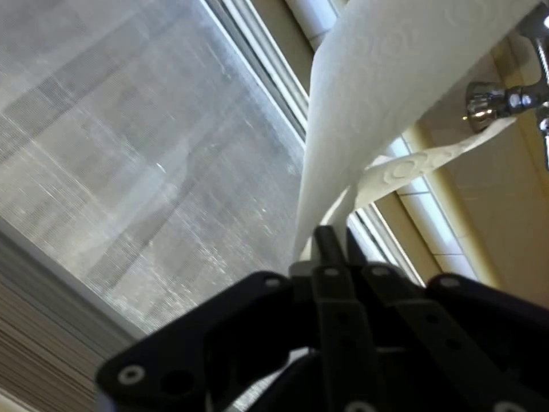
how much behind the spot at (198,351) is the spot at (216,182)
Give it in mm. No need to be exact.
362

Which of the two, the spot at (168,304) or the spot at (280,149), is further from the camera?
spot at (280,149)

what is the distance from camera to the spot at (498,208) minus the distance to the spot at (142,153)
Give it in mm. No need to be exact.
203

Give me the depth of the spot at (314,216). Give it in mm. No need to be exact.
169

